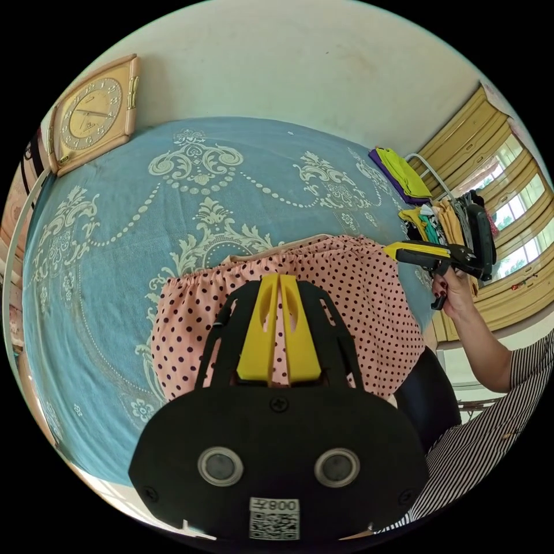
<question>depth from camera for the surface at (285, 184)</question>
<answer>29.9 centimeters</answer>
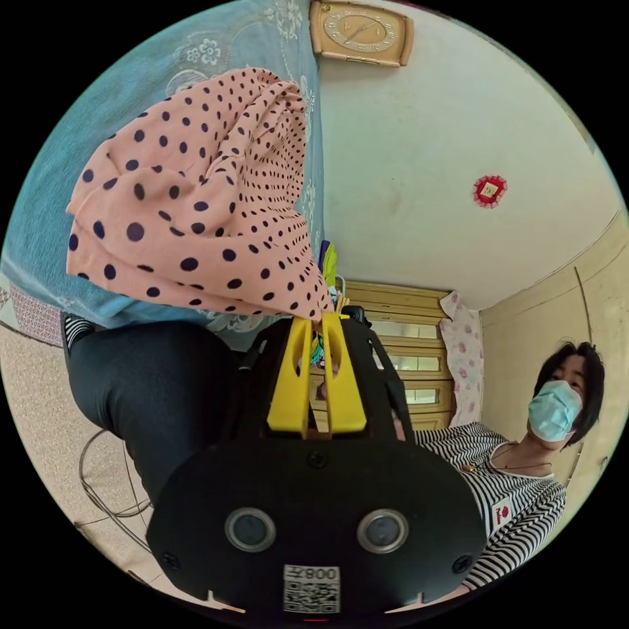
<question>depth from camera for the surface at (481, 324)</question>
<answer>199.1 centimeters</answer>
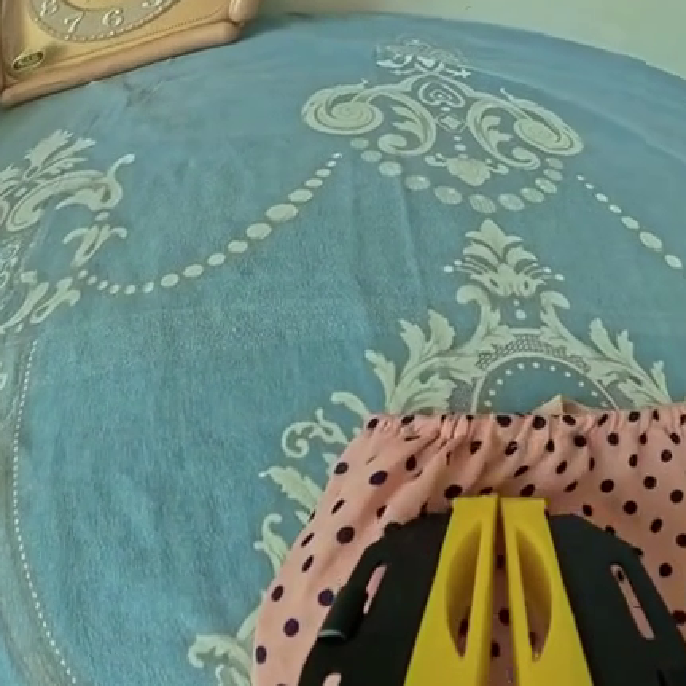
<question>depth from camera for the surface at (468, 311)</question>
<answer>20.7 centimeters</answer>
